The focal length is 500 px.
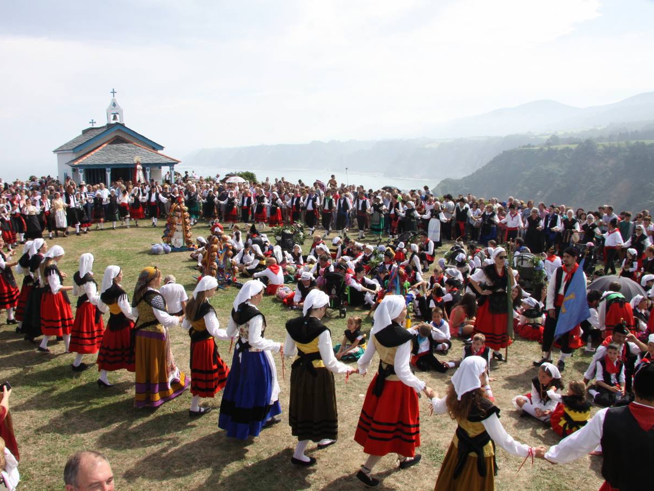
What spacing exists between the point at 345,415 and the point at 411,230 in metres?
11.4

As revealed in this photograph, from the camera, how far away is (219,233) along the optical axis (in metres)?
12.4

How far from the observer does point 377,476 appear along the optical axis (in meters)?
4.99

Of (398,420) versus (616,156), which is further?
(616,156)

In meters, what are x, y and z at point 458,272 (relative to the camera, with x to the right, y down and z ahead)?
(2.56, 0.53, 9.91)

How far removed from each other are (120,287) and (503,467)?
196 inches

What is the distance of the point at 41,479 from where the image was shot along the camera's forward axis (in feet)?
16.1

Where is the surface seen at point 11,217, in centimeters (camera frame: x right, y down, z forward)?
(-965, -84, 1525)

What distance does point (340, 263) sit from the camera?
10.9m

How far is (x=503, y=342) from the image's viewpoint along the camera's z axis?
742cm

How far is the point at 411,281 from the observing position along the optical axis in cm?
1073

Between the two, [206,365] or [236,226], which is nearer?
[206,365]

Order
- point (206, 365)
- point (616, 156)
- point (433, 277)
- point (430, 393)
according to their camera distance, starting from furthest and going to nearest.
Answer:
point (616, 156) → point (433, 277) → point (206, 365) → point (430, 393)

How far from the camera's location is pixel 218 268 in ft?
39.7

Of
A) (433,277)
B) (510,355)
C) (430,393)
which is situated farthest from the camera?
(433,277)

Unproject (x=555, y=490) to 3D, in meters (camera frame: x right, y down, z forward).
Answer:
(2.19, 2.35, 4.88)

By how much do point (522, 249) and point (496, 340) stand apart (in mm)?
4818

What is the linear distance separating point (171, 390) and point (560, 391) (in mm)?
4917

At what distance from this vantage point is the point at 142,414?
6.19m

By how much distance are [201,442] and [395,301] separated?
2.78m

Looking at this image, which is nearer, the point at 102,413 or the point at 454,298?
the point at 102,413

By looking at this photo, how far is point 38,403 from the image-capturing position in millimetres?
6397

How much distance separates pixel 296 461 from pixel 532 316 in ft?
20.2
